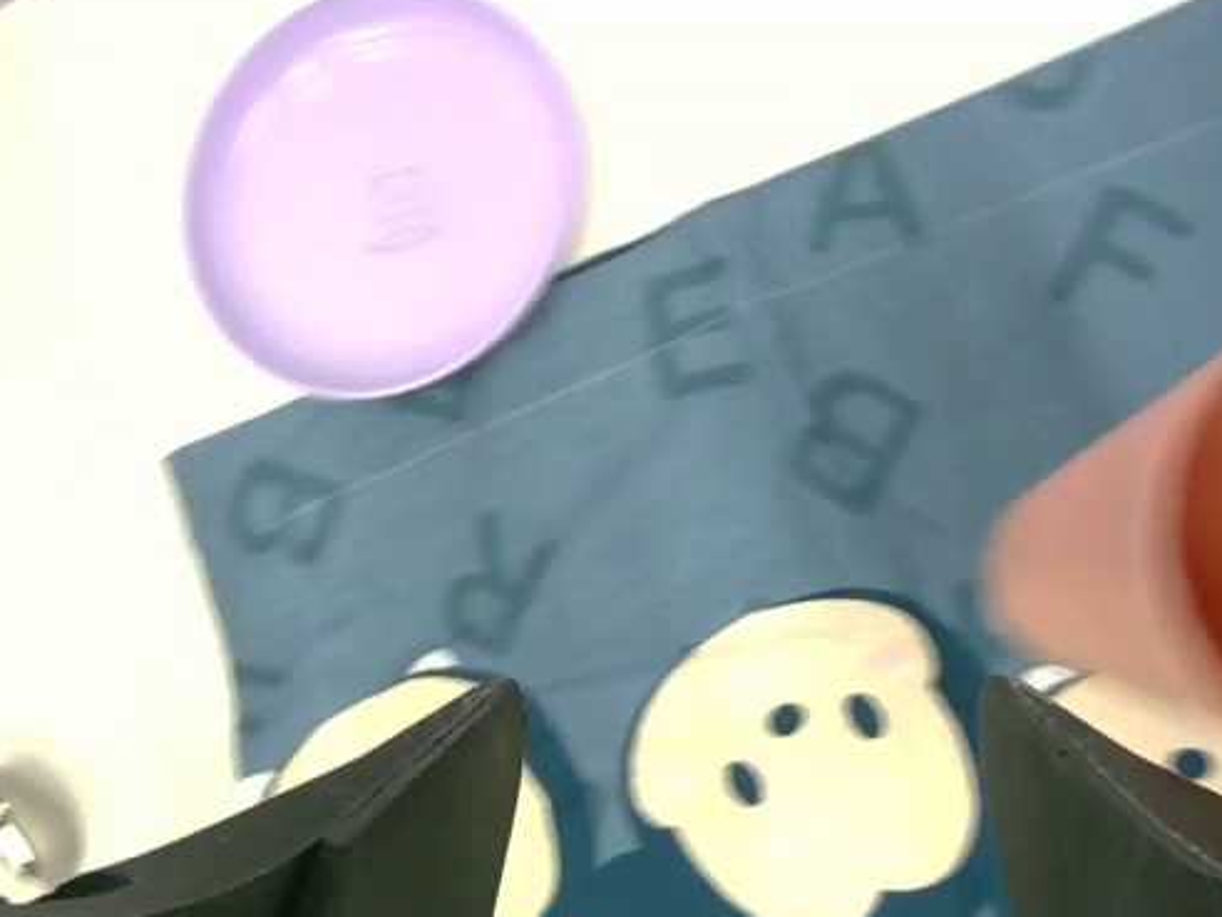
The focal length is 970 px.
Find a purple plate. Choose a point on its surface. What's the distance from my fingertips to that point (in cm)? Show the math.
Where the fingertips would meet: pixel (748, 706), depth ≈ 14.9 cm
Purple plate: pixel (386, 192), depth ≈ 46.3 cm
Forward = object depth - fingertip depth = 46.3 - 14.9 = 31.4 cm
Right of the fingertips ≈ -17.2 cm
Down from the fingertips ≈ -20.5 cm
Total distance = sqrt(forward^2 + right^2 + down^2) = sqrt(31.4^2 + (-17.2)^2 + (-20.5)^2) = 41.3 cm
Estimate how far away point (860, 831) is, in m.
0.396
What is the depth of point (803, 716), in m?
0.404
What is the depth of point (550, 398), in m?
0.438
